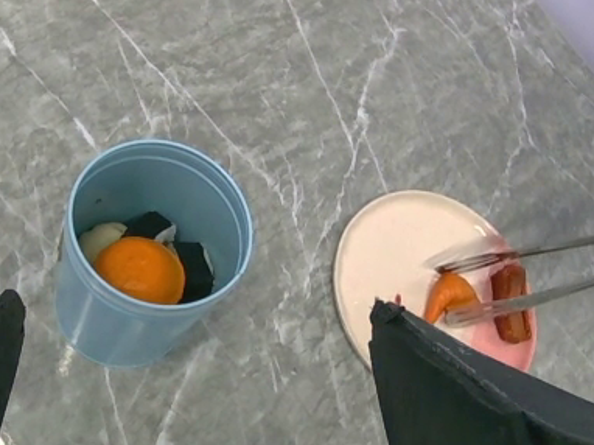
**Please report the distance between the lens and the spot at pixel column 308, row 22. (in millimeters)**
roughly 669 mm

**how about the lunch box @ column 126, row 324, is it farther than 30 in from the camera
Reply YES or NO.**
NO

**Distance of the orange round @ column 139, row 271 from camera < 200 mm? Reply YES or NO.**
NO

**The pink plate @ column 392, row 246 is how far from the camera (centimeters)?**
roughly 58.0 cm

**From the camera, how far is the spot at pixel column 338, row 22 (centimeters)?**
roughly 68.9 cm

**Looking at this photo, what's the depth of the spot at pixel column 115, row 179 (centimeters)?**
roughly 37.9 cm

